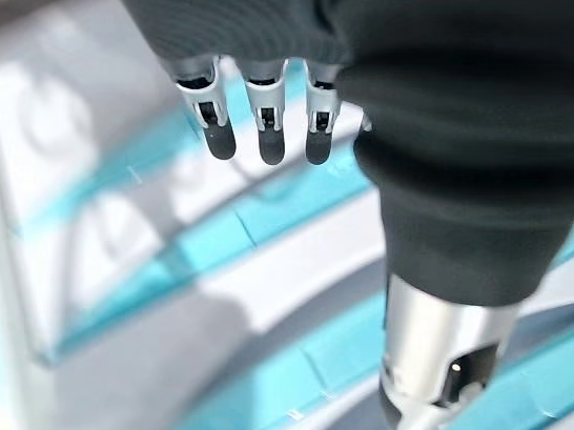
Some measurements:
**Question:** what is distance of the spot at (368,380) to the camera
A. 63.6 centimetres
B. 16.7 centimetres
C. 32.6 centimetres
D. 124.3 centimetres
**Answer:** B. 16.7 centimetres

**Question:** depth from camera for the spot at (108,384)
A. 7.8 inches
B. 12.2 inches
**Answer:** A. 7.8 inches

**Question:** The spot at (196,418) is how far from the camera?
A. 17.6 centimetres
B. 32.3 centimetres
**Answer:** A. 17.6 centimetres

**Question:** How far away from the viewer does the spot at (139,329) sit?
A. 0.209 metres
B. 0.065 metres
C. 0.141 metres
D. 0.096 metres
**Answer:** A. 0.209 metres

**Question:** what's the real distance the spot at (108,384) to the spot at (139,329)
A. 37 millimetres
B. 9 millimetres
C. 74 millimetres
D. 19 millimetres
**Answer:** A. 37 millimetres

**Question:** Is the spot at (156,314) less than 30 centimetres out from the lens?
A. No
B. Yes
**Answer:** B. Yes

